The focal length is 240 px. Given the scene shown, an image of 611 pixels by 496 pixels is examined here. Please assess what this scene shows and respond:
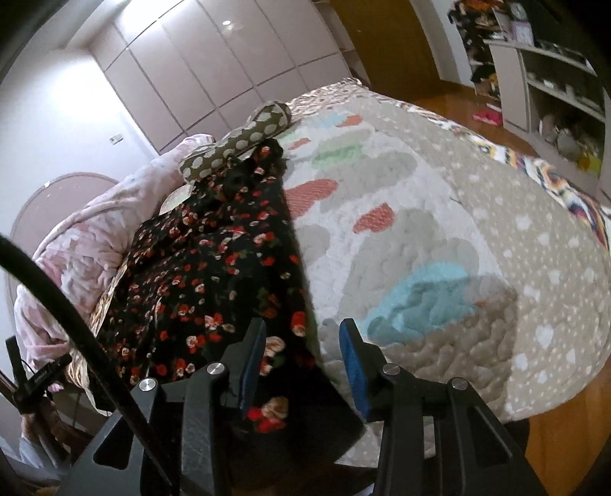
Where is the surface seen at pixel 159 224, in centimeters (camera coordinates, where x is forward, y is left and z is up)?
(49.1, 34.4, 9.2)

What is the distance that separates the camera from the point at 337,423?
128mm

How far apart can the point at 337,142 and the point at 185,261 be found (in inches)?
13.81

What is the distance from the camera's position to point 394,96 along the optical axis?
2.038 meters

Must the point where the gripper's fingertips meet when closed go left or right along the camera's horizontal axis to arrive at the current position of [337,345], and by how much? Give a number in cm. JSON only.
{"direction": "right", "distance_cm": 2.6}

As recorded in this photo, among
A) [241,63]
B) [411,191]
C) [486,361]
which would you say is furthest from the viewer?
[241,63]

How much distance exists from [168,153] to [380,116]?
969 millimetres

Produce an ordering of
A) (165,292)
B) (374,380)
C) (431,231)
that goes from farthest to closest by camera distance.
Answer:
1. (165,292)
2. (431,231)
3. (374,380)

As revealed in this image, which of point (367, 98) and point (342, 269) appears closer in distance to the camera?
point (342, 269)

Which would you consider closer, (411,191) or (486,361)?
(486,361)

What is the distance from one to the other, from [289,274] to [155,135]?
8.133ft

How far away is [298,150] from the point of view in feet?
1.576

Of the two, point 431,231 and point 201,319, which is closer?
point 431,231

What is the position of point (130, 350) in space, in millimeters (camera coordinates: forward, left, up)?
(250, 242, -125)

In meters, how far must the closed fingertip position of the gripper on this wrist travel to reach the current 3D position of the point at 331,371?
0.057

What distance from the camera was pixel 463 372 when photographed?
0.118m

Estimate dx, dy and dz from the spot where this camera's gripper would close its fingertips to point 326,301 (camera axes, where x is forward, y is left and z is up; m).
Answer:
(0.066, -0.020, 0.003)

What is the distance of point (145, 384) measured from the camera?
2.31 inches

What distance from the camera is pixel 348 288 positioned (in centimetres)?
19.3

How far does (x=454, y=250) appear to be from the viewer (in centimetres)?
16.7

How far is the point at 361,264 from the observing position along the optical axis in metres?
0.203

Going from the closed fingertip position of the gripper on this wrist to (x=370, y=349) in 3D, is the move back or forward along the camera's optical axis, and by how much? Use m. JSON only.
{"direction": "back", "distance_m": 0.041}

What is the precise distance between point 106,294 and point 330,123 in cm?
83.3

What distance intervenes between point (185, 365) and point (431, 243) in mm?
261

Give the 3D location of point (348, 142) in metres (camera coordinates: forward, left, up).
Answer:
(0.391, -0.087, 0.222)

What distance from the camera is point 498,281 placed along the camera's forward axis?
0.425 feet

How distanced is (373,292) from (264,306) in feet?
0.283
